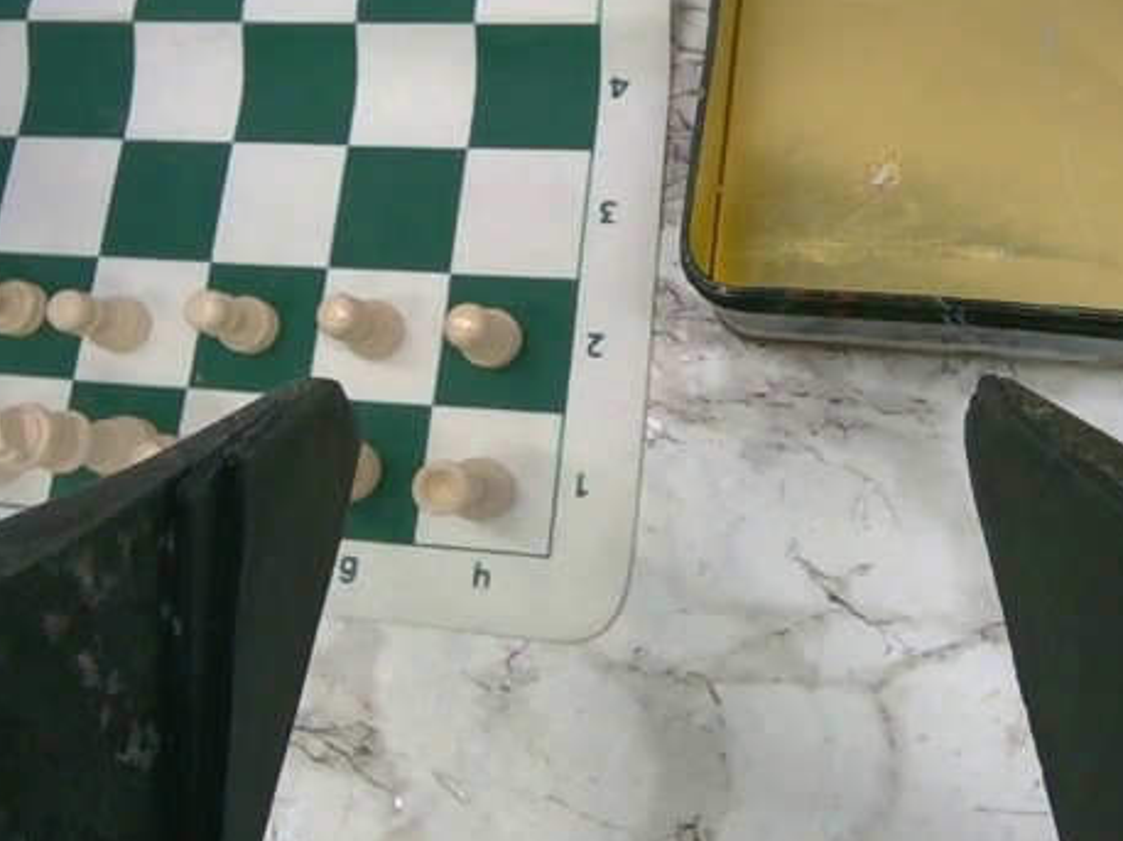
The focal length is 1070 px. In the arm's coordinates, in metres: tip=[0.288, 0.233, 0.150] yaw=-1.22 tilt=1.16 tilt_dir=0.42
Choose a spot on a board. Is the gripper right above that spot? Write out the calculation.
Board: at (177, 18)
Spot straight below the gripper: (751, 485)
Offset right in the picture: about -0.171 m
Offset up in the picture: about 0.140 m
Picture right, in the arm's axes = (cos(yaw), sin(yaw)) = (cos(-1.22), sin(-1.22)) = (0.344, -0.939)
Picture up, in the arm's axes = (-sin(yaw), cos(yaw)) = (0.939, 0.344)
Move = offset right * picture right + offset up * picture up = -0.171 * (0.344, -0.939) + 0.140 * (0.939, 0.344) = (0.073, 0.209) m
Goal = tip + move = (0.288, 0.233) + (0.073, 0.209) = (0.361, 0.442) m
Length of the move = sqrt(0.073^2 + 0.209^2) = 0.221 m
Lined up (within 0.02 m)? 0.221 >= 0.02, so no
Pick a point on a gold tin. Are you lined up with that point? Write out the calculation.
Gold tin: at (1102, 128)
Spot straight below the gripper: (751, 485)
Offset right in the picture: about 0.096 m
Offset up in the picture: about 0.090 m
Picture right, in the arm's axes = (cos(yaw), sin(yaw)) = (cos(-1.22), sin(-1.22)) = (0.344, -0.939)
Picture up, in the arm's axes = (-sin(yaw), cos(yaw)) = (0.939, 0.344)
Move = offset right * picture right + offset up * picture up = 0.096 * (0.344, -0.939) + 0.090 * (0.939, 0.344) = (0.118, -0.059) m
Goal = tip + move = (0.288, 0.233) + (0.118, -0.059) = (0.406, 0.174) m
Length of the move = sqrt(0.118^2 + (-0.059)^2) = 0.132 m
Lined up (within 0.02 m)? 0.132 >= 0.02, so no
